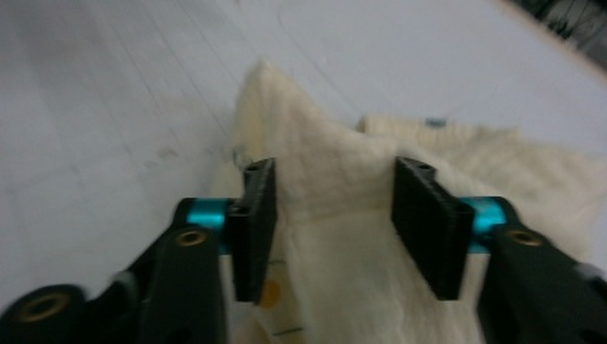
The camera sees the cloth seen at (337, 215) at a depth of 133 mm.
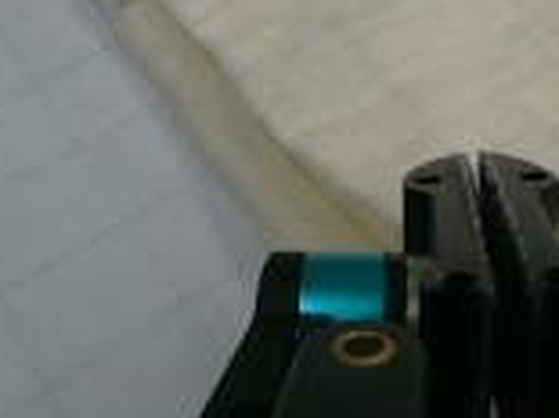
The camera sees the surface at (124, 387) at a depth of 127 mm.
